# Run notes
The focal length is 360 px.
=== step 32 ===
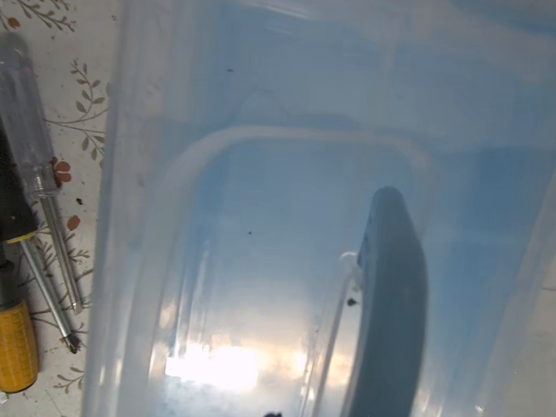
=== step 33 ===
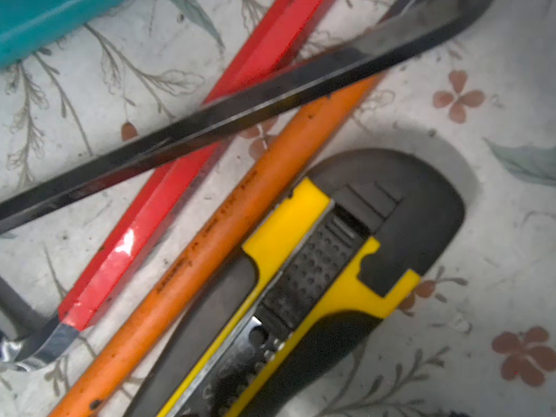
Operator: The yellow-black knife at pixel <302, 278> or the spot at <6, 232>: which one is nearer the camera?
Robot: The yellow-black knife at pixel <302, 278>
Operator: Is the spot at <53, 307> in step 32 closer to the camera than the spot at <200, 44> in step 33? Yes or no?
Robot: No
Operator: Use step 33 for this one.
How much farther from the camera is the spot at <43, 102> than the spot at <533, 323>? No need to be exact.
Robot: 4 cm
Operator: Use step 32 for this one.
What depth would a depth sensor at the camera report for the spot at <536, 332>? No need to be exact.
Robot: 20 cm
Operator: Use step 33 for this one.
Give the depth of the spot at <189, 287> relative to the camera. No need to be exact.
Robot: 10 cm
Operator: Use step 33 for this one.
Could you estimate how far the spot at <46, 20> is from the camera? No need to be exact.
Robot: 11 cm
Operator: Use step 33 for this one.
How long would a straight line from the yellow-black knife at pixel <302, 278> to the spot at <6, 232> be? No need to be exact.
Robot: 11 cm
